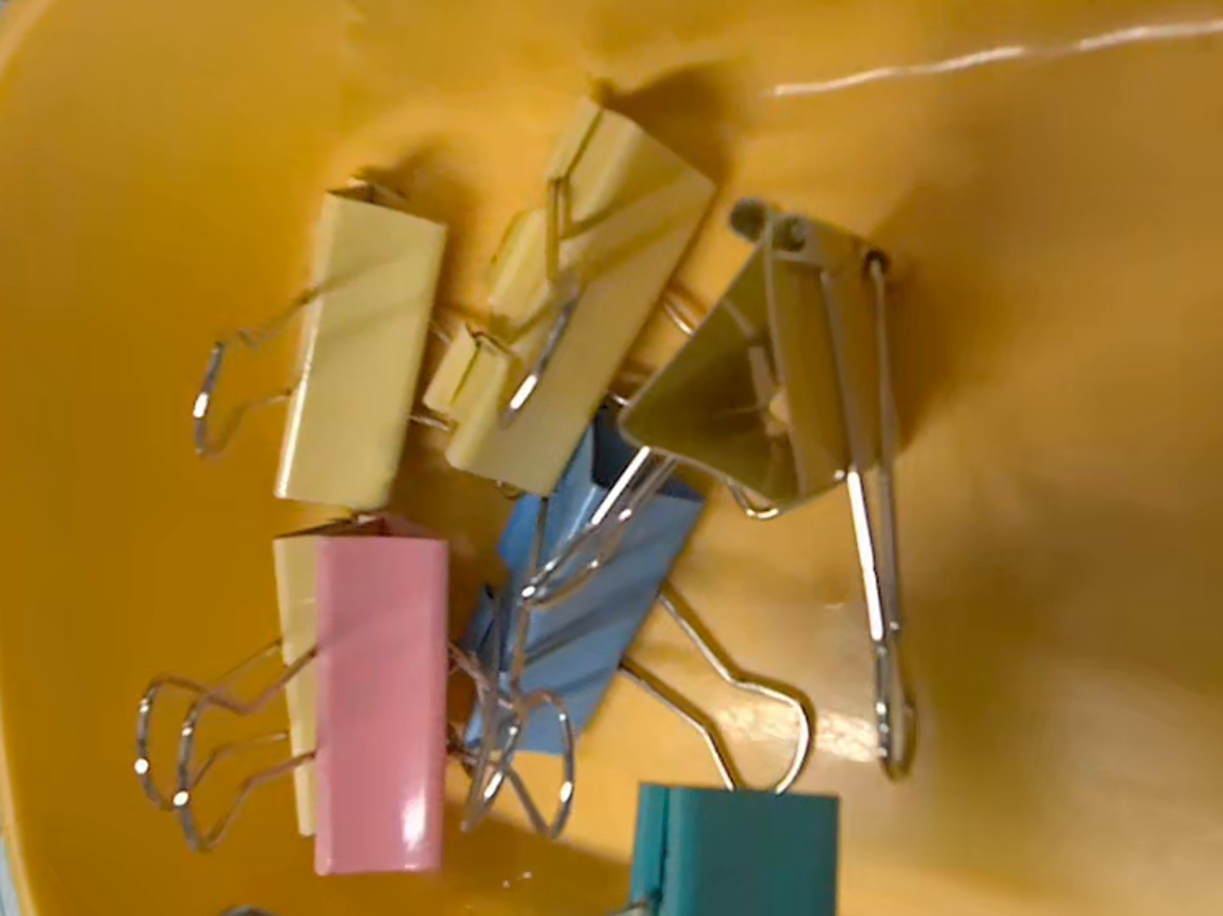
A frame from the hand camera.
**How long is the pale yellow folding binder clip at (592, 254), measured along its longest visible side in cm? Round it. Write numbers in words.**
five centimetres

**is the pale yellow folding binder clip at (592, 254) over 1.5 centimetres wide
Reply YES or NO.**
YES

